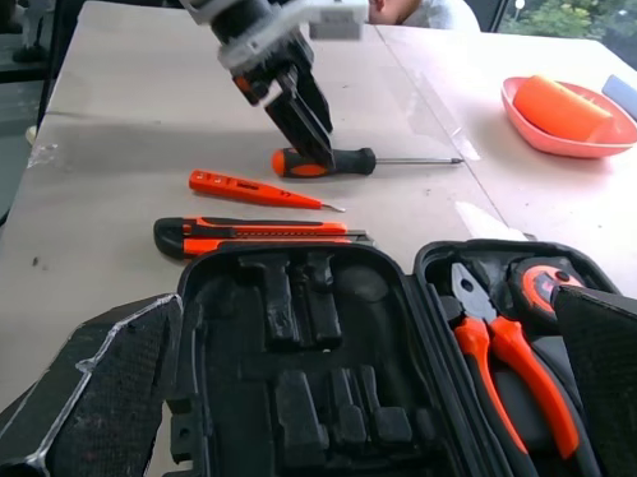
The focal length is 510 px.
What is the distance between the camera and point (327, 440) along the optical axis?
0.24m

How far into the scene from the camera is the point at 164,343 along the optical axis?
0.09 m

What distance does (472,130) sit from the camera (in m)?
0.52

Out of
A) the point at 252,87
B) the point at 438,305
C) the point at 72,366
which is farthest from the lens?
the point at 252,87

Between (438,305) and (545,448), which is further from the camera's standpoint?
(438,305)

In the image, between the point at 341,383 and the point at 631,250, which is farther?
the point at 631,250

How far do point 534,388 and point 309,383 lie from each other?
122mm

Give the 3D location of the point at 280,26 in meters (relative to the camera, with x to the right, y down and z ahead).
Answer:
(-0.026, -0.145, 0.345)

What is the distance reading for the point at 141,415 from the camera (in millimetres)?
79

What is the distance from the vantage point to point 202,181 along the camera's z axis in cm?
38.3

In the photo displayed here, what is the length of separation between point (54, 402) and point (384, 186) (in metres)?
0.38

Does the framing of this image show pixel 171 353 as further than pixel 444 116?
No

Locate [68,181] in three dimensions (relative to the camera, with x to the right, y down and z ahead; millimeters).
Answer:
(-193, -44, 388)

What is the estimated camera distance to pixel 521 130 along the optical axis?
1.668ft

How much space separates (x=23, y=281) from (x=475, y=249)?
296mm

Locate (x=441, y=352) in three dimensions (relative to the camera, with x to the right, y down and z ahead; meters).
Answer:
(0.069, 0.064, 0.280)

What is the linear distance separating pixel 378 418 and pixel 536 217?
0.832ft

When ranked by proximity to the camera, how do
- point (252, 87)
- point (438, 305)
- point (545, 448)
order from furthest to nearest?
point (252, 87), point (438, 305), point (545, 448)

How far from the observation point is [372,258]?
331 mm

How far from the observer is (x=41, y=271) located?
0.32m

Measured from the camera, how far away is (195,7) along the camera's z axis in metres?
0.34

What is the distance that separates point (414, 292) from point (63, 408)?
270mm

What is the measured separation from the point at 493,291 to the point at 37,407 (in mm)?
307
